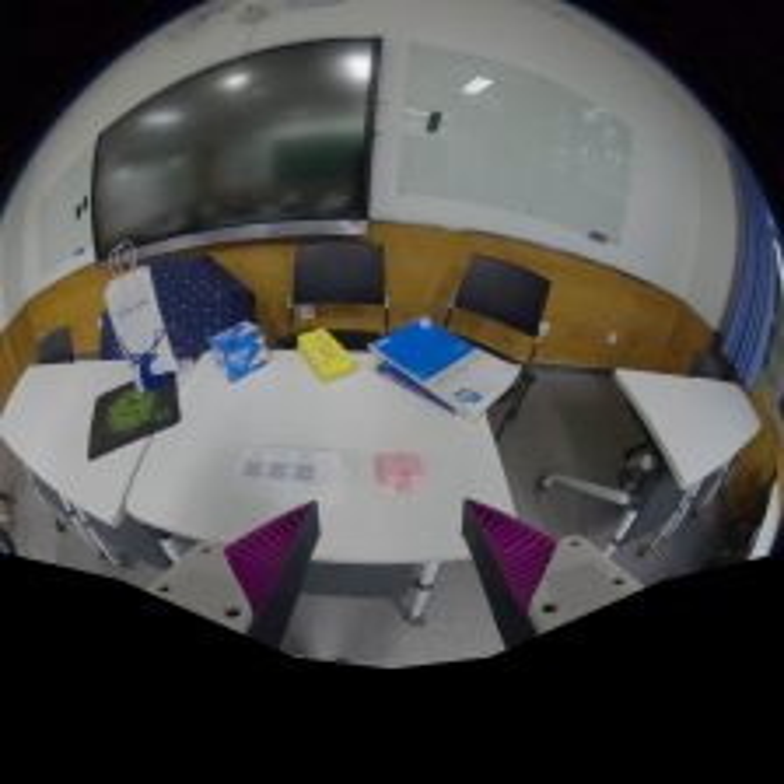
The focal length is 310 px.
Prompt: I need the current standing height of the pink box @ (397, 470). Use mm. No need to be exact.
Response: 28mm

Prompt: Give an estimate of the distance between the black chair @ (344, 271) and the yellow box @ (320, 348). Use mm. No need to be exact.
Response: 768mm

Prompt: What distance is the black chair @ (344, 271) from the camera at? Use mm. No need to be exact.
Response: 1320mm

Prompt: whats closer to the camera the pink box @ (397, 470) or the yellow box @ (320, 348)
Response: the pink box

